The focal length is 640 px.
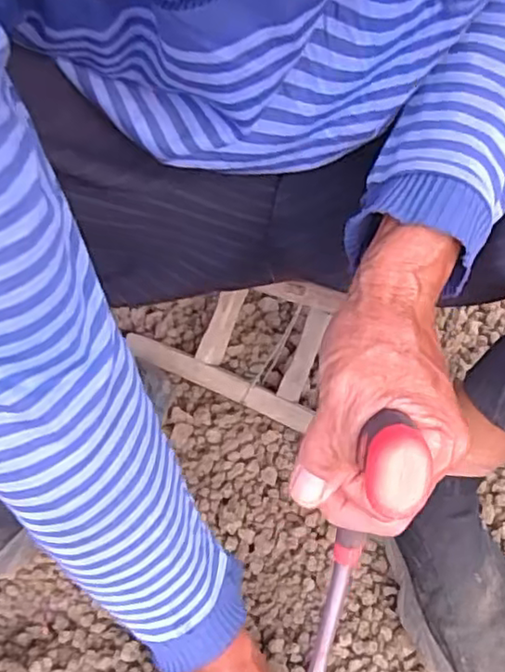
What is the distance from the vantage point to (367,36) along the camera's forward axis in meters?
0.295

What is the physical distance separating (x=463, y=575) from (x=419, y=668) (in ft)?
0.326

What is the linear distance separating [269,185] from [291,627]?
0.362m

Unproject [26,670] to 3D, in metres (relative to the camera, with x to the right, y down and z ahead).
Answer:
(-0.180, 0.272, 0.512)

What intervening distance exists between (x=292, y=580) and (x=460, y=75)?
0.420 meters

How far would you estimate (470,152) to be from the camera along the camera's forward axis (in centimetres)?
32.0

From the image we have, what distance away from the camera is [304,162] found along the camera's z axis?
372mm

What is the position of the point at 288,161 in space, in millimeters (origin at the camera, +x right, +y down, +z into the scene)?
(23, -93, 370)

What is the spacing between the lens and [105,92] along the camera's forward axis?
1.183 feet

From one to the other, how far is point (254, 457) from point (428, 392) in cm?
38.7

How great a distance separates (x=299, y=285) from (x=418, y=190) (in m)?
0.212

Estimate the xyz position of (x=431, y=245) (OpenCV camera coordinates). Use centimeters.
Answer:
(8.6, -4.2, 30.6)

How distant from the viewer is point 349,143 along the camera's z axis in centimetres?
36.7

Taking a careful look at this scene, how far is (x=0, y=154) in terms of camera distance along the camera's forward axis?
25.3 centimetres

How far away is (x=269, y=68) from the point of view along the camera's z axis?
0.289 meters

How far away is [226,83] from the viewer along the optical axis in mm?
292

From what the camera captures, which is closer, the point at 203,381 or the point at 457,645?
the point at 457,645

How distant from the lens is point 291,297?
1.731 feet

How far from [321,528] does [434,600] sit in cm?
14.1
